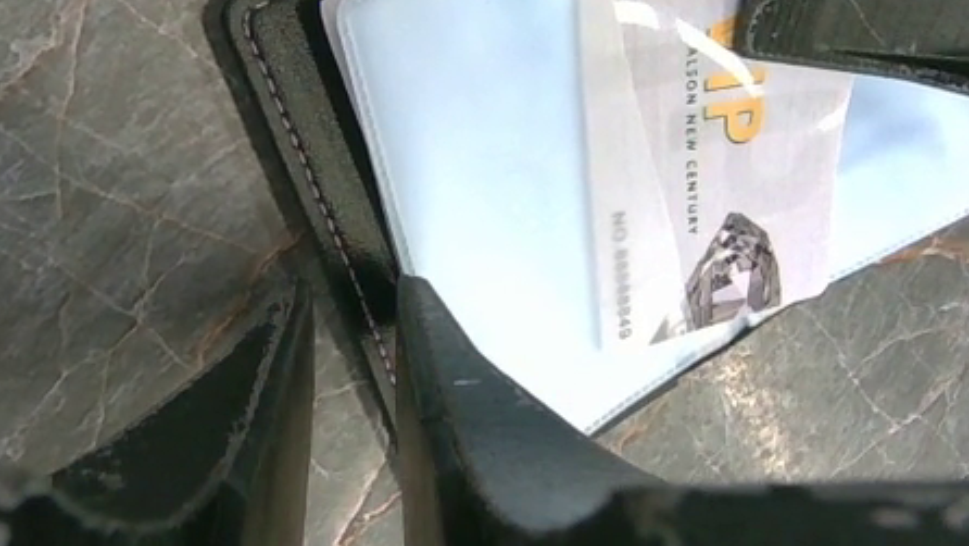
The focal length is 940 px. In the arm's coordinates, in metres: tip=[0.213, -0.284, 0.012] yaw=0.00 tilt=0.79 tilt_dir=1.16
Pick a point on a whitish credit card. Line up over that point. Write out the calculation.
Whitish credit card: pixel (711, 92)
Spot straight below the gripper: (341, 294)
Offset right in the image ~ 0.070 m
Offset up in the image ~ 0.030 m
Image right, in the arm's axes = (cos(yaw), sin(yaw)) = (cos(0.00), sin(0.00)) = (1.000, 0.000)
Image up, in the arm's axes = (-sin(yaw), cos(yaw)) = (0.000, 1.000)
Move = offset right * image right + offset up * image up = 0.070 * (1.000, 0.000) + 0.030 * (0.000, 1.000) = (0.070, 0.030) m
Target = tip + move = (0.213, -0.284) + (0.070, 0.030) = (0.283, -0.254) m
Length of the move = sqrt(0.070**2 + 0.030**2) = 0.076 m
Lined up already (within 0.02 m)? 0.076 >= 0.02, so no
